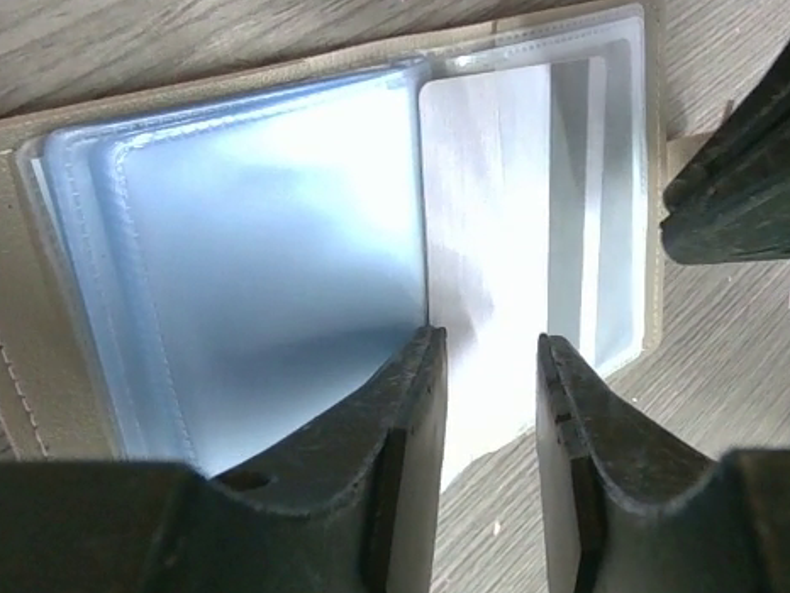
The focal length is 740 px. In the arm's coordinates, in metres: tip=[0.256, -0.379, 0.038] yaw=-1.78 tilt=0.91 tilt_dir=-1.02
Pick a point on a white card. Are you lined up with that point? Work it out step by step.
White card: at (511, 185)
Going straight down, the gripper lands at: (440, 324)
Offset right in the image ≈ 0.021 m
Offset up in the image ≈ 0.027 m
Image right, in the arm's axes = (cos(yaw), sin(yaw)) = (cos(-1.78), sin(-1.78)) = (-0.208, -0.978)
Image up, in the arm's axes = (-sin(yaw), cos(yaw)) = (0.978, -0.208)
Move = offset right · image right + offset up · image up = 0.021 · (-0.208, -0.978) + 0.027 · (0.978, -0.208) = (0.022, -0.026) m
New position = tip + move = (0.256, -0.379) + (0.022, -0.026) = (0.278, -0.405) m
Length of the move = √(0.022² + (-0.026)²) = 0.034 m
Lined up (within 0.02 m)? 0.034 ≥ 0.02, so no
